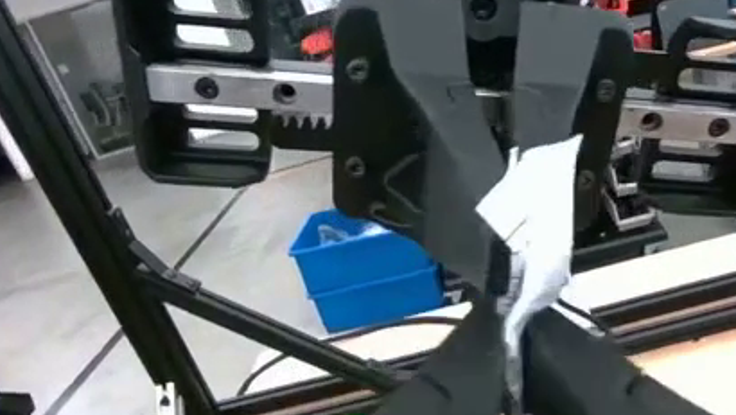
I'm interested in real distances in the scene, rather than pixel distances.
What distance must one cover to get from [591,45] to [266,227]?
373.1cm

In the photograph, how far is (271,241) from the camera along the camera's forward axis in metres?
3.524

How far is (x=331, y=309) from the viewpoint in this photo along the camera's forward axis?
2.369m

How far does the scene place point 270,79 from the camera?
0.541ft

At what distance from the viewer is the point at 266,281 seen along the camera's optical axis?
9.924 ft

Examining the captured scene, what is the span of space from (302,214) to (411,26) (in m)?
3.696

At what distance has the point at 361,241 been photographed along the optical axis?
2246 mm

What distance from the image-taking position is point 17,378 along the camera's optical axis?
9.518ft

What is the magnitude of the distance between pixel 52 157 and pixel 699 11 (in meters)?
2.007

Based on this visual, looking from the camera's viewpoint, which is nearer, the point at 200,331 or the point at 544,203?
the point at 544,203

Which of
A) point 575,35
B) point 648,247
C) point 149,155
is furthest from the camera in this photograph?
point 648,247

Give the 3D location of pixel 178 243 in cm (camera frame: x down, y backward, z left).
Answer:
(23.7, -399.9, 121.1)

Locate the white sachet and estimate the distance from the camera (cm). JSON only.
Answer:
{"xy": [517, 247], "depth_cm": 9.1}

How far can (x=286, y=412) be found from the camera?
0.671 meters

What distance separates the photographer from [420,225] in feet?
0.459

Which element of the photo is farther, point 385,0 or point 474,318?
point 385,0

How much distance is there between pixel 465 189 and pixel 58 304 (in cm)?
403.1

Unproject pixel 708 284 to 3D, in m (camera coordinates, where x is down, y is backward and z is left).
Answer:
(0.086, -0.607, -0.382)
